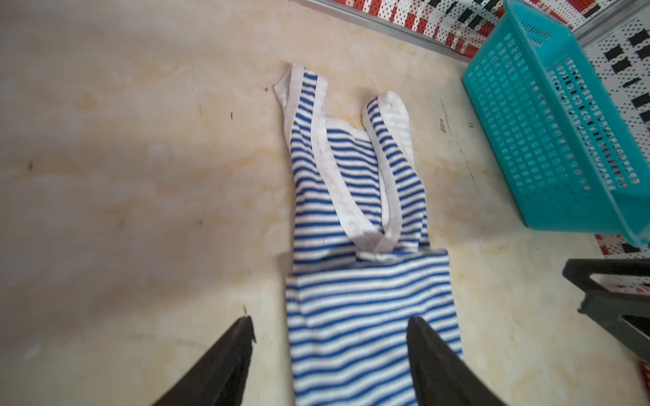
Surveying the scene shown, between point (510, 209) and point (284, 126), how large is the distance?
0.364 metres

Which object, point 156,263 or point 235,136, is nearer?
point 156,263

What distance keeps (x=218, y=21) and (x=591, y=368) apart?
0.637m

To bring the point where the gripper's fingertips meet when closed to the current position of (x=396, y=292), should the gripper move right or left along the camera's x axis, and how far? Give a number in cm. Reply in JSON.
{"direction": "right", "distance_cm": 6.1}

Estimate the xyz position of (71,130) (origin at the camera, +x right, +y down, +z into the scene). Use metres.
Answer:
(-0.174, -0.045, 0.154)

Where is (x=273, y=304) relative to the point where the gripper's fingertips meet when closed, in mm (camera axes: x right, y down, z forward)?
(-42, 24, 81)

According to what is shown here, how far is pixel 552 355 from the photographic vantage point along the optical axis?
11.76 inches

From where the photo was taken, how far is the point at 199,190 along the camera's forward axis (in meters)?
0.177

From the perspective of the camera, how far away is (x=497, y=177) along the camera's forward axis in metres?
0.366

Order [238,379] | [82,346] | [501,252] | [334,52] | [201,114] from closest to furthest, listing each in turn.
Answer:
1. [238,379]
2. [82,346]
3. [201,114]
4. [334,52]
5. [501,252]

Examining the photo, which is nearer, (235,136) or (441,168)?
(235,136)

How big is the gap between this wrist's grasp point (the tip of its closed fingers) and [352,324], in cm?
9.7

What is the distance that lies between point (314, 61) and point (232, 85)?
0.351 ft

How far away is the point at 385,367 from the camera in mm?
186

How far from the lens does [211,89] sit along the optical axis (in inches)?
8.07

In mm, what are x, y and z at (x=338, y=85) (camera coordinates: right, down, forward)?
(13, -130, 274)

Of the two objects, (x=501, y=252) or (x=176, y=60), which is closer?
(x=176, y=60)

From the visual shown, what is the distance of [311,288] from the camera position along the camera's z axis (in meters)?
0.176

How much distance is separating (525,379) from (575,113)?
474 millimetres

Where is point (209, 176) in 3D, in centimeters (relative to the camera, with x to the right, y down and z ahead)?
(-9.5, -1.9, 18.3)

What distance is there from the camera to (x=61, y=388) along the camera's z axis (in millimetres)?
121

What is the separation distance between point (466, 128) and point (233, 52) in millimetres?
350

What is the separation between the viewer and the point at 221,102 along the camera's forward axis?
20.6 cm

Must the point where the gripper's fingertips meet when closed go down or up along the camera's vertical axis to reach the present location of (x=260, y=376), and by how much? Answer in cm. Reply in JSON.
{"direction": "down", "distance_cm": 6.5}

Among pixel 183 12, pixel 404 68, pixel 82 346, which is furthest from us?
pixel 404 68

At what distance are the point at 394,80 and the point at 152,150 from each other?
302mm

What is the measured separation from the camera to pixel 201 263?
0.164 meters
